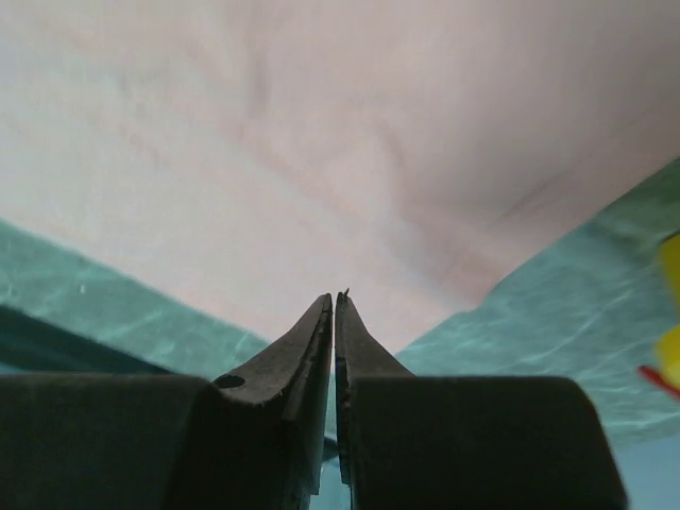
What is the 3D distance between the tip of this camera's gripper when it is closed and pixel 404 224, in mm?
69

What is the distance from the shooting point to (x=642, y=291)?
0.211 metres

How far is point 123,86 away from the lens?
0.170 metres

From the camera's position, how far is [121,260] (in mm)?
256

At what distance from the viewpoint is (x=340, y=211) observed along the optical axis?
0.202 meters

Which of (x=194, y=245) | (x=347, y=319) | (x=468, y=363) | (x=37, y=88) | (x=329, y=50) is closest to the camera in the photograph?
(x=347, y=319)

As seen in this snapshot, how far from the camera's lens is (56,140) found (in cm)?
19.5

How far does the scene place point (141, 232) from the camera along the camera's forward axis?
234mm

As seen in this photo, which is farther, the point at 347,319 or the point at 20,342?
the point at 20,342

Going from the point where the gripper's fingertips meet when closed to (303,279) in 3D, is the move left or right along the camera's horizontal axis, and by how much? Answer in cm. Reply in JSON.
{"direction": "left", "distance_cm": 2.1}

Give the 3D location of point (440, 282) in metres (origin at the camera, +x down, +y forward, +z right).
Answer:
(0.016, 0.227, 0.050)

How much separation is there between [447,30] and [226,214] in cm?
13.4

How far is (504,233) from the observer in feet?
0.644

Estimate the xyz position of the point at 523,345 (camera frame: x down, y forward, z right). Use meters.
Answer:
(0.058, 0.259, 0.109)

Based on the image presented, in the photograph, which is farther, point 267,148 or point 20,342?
point 20,342

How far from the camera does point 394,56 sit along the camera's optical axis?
0.481 ft

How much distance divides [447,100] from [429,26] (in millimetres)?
27

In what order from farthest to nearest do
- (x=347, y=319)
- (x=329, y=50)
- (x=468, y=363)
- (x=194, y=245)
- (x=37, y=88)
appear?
(x=468, y=363)
(x=194, y=245)
(x=37, y=88)
(x=329, y=50)
(x=347, y=319)

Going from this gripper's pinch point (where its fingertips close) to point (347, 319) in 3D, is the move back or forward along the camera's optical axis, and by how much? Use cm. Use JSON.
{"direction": "back", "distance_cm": 3.2}

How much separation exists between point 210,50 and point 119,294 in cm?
19.8

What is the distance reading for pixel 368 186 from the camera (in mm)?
189

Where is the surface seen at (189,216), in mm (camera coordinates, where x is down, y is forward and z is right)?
(-19, 219, -83)

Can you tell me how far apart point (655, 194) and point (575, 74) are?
68 millimetres

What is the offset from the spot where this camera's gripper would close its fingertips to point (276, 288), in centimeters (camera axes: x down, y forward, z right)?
(0.3, 10.4, -3.8)

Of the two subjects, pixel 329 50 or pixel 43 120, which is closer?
pixel 329 50

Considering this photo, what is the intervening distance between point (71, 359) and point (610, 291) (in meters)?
0.418

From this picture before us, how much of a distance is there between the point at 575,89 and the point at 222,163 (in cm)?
14.6
